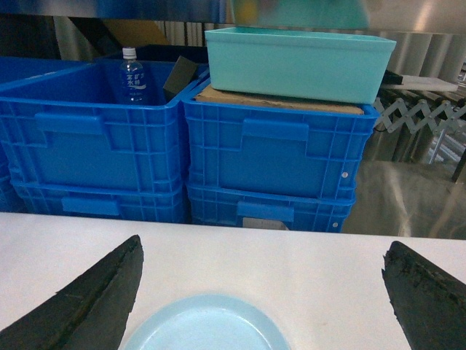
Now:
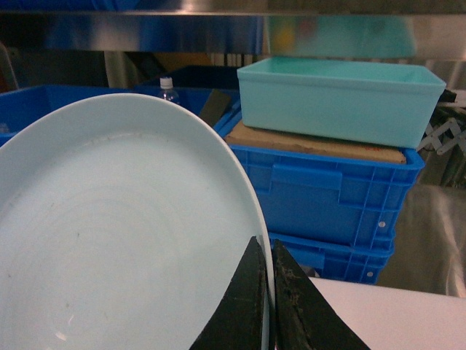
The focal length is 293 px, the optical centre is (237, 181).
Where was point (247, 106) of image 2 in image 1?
[216, 68]
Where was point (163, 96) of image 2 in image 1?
[126, 67]
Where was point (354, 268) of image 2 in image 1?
[321, 219]
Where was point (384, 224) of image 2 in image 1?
[346, 174]
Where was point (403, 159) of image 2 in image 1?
[361, 112]
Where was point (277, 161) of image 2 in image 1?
[247, 116]
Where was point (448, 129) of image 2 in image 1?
[397, 108]
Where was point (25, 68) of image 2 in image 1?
out of view
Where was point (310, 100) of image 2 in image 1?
[276, 59]
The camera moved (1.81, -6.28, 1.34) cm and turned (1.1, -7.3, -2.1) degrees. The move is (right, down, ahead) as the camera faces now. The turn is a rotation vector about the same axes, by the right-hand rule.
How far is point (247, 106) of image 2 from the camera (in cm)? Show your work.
In image 1: (216, 68)
Lens distortion: small
Without the rotation = (216, 68) rotated by (-1.1, 7.3, 2.1) degrees = (257, 74)
Parallax in y = 74 - 106 = -32 px
Pixels from centre = 74 - 181 = -107 px
Depth = (focal length * move down - pixels from centre * move ahead) / parallax = (293 * (-6.28) - (-107) * 1.34) / (-32) = (-1840.04 - (-143.38)) / (-32) = -1696.66 / (-32) = 53.0 cm
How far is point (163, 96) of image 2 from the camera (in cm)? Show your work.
In image 1: (126, 67)
Lens distortion: small
Without the rotation = (126, 67) rotated by (-1.1, 7.3, 2.1) degrees = (171, 74)
Parallax in y = 74 - 96 = -22 px
Pixels from centre = 74 - 181 = -107 px
Depth = (focal length * move down - pixels from centre * move ahead) / parallax = (293 * (-6.28) - (-107) * 1.34) / (-22) = (-1840.04 - (-143.38)) / (-22) = -1696.66 / (-22) = 77.1 cm
